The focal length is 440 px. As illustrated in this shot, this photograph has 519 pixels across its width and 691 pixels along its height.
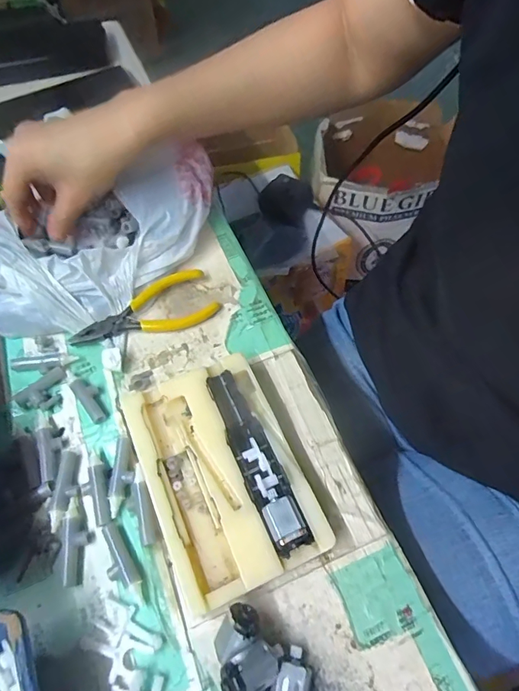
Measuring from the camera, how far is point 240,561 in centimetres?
24.7

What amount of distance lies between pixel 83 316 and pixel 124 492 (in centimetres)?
14.2

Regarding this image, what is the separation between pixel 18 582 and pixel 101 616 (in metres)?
0.055

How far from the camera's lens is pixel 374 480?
1.225 feet

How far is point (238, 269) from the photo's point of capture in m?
0.378

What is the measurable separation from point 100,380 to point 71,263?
0.299ft

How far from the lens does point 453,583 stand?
289mm

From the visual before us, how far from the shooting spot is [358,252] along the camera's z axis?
37.56 inches

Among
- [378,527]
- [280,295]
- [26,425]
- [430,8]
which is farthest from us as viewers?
[280,295]

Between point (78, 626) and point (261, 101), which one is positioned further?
point (261, 101)

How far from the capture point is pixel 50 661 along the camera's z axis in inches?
9.50

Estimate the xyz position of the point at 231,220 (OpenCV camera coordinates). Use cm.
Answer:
(-5.2, -23.1, 81.6)

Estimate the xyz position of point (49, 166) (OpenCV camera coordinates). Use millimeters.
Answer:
(-152, -130, 319)

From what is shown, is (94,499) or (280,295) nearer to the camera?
(94,499)

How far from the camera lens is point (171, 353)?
337mm

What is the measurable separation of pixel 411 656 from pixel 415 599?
28 millimetres

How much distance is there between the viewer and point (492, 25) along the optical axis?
0.184 metres

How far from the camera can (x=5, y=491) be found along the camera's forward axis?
28.3cm

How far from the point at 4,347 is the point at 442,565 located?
0.357m

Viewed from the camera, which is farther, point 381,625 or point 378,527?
point 378,527

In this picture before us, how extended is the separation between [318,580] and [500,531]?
0.142 meters

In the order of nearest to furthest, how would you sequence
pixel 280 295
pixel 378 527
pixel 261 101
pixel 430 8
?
1. pixel 430 8
2. pixel 378 527
3. pixel 261 101
4. pixel 280 295

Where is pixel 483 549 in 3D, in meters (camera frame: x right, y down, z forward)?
(0.153, 0.140, 0.301)
